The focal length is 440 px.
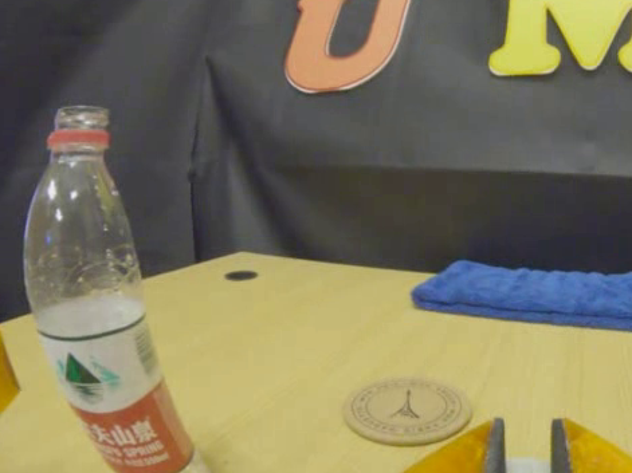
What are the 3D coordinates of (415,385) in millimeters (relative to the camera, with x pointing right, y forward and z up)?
(72, 326, -132)

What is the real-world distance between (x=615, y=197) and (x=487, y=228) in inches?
8.60

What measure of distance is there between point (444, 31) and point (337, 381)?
69.2 centimetres

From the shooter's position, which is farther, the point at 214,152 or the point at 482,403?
the point at 214,152

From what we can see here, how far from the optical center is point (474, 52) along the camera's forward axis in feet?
2.22

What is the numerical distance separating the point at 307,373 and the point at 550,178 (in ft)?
1.60

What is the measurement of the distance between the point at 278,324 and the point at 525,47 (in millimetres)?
600

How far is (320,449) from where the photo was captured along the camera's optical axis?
0.26m

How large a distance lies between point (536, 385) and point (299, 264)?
61.8 cm

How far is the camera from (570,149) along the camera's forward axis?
571 millimetres

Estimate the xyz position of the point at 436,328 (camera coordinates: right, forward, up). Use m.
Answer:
(0.128, 0.459, -0.113)

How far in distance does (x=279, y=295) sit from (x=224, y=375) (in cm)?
27.3

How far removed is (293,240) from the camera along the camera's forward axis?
0.99 m

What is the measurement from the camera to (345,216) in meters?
0.88

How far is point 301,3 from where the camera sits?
0.94 metres

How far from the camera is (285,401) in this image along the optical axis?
1.077 ft

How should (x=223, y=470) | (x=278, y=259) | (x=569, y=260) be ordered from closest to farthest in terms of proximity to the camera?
(x=223, y=470), (x=569, y=260), (x=278, y=259)

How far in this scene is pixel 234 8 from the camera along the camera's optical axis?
1.01m

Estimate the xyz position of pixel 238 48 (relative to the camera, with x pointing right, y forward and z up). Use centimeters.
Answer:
(-24.4, 101.0, 50.6)

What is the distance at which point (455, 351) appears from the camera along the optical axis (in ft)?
1.28

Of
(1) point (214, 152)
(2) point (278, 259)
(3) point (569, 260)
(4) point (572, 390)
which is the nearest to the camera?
(4) point (572, 390)

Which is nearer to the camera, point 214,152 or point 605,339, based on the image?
point 605,339

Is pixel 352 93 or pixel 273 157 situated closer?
pixel 352 93
